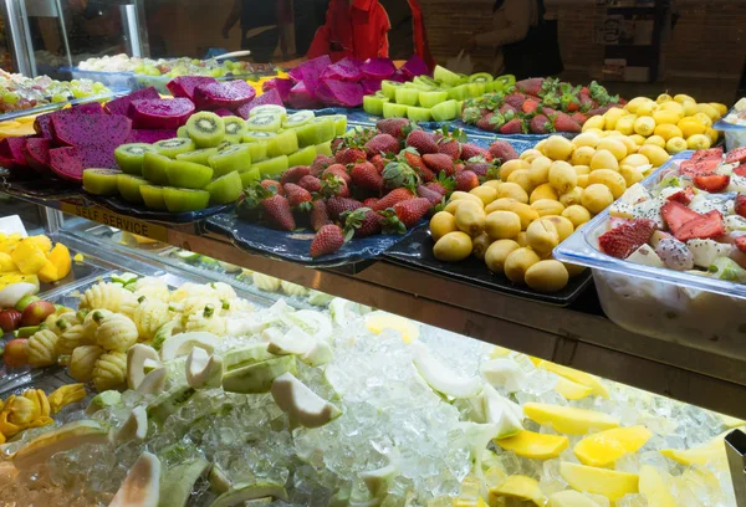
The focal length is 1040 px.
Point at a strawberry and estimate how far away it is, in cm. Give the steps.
Position in the image: (626, 237)
Edges: (601, 250), (654, 225)
Size in the image = √((654 − 601)² + (250 − 225)²) = 59 px
Actual size ≈ 4.7 cm
Distance from the camera = focal length × actual size / size in the image = 1040 × 4.7 / 59 = 82.8 cm
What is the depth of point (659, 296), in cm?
78.4
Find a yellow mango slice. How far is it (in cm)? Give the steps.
Position in the image: (570, 418)
Edges: (524, 411), (618, 425)
Size in the image = √((618 − 524)² + (425 − 411)²) = 95 px
Actual size ≈ 9.6 cm
Distance from the camera = focal length × actual size / size in the image = 1040 × 9.6 / 95 = 105.1 cm
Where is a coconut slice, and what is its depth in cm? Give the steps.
Position in the image: (302, 403)
Edges: (272, 383), (330, 421)
Size in the image = √((330 − 272)² + (421 − 383)²) = 69 px
Actual size ≈ 7.1 cm
Distance from the camera = focal length × actual size / size in the image = 1040 × 7.1 / 69 = 107.0 cm
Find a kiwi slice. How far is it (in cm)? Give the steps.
Position in the image: (185, 199)
Edges: (163, 198), (209, 200)
Size in the image = √((209 − 163)² + (200 − 198)²) = 46 px
Actual size ≈ 4.8 cm
Distance from the camera = focal length × actual size / size in the image = 1040 × 4.8 / 46 = 108.5 cm
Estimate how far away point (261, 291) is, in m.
1.451
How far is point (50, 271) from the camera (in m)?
1.583
